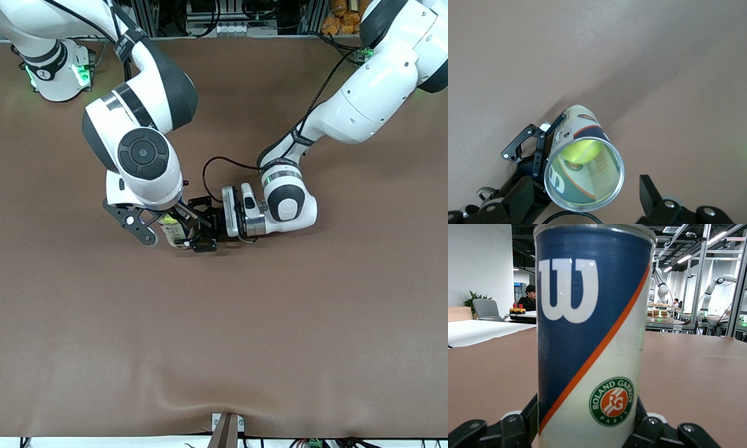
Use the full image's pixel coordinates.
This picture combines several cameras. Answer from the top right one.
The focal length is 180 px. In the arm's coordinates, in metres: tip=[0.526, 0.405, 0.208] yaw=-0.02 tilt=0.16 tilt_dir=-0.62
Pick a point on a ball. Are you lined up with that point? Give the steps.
Ball: at (581, 151)
Spot straight below the gripper: (582, 149)
Offset right in the image ~ -0.001 m
Offset up in the image ~ -0.004 m
Image right, in the arm's axes = (cos(yaw), sin(yaw)) = (cos(-0.02), sin(-0.02)) = (1.000, -0.020)
Image up, in the arm's axes = (-sin(yaw), cos(yaw)) = (0.020, 1.000)
Move = offset right * image right + offset up * image up = -0.001 * (1.000, -0.020) + (-0.004) * (0.020, 1.000) = (-0.001, -0.004) m
New position = tip + move = (0.526, 0.405) + (-0.001, -0.004) = (0.525, 0.401) m
Length of the move = sqrt((-0.001)**2 + (-0.004)**2) = 0.004 m
Lined up (within 0.02 m)? 0.004 < 0.02, so yes
